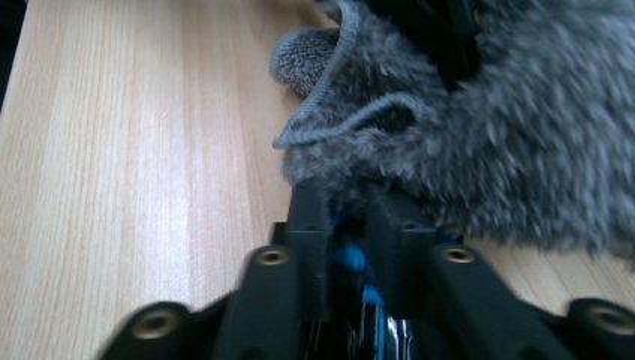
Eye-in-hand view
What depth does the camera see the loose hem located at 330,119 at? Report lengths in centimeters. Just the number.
11.1

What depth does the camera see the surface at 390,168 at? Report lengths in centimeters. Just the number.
8.8

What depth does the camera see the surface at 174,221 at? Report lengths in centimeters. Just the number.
13.9

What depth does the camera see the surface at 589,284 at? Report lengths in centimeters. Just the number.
14.4

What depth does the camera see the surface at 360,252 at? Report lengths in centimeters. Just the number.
9.5

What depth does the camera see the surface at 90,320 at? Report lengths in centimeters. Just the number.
12.0

